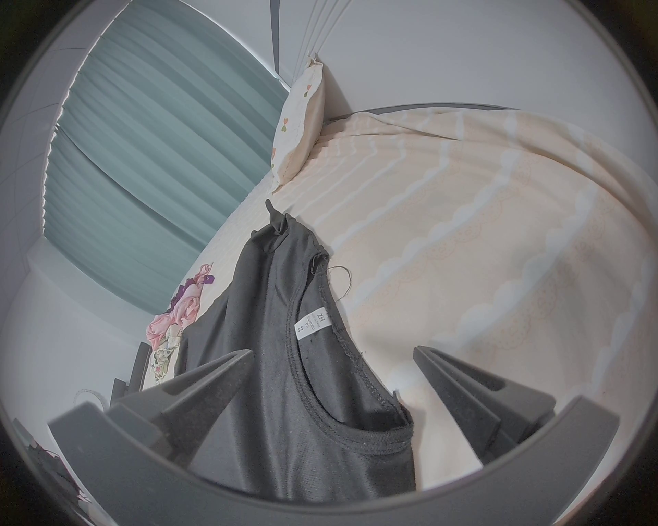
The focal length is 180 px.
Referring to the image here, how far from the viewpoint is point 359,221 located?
21.1 cm

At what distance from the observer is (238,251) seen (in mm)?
478

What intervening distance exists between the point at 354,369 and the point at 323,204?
0.830ft

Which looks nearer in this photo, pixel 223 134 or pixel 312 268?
pixel 312 268

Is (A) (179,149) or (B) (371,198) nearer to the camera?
(B) (371,198)

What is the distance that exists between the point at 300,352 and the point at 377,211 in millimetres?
174

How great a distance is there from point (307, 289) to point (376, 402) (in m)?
0.13

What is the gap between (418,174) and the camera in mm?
194

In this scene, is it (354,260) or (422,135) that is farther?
(422,135)

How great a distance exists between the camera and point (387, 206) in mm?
197

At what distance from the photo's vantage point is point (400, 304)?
4.93 inches

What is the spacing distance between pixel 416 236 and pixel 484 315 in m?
0.09

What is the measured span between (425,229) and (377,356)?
0.11 metres

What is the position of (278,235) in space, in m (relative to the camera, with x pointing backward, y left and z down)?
(-0.312, 0.091, -0.051)

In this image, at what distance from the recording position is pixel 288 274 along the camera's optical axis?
22.2 centimetres

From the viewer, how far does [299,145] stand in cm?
46.3

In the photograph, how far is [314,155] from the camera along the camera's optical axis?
1.714 feet

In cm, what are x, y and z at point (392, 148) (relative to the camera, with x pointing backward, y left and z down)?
(-24.9, -10.5, -18.6)

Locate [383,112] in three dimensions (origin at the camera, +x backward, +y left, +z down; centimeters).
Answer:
(-33.3, -13.0, -35.7)

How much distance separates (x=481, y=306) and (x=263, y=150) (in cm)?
163.0

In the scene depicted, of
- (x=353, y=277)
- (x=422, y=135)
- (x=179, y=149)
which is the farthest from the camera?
(x=179, y=149)

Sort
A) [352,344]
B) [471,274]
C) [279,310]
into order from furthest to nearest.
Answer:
[279,310] → [352,344] → [471,274]

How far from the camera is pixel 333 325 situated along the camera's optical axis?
0.14 meters
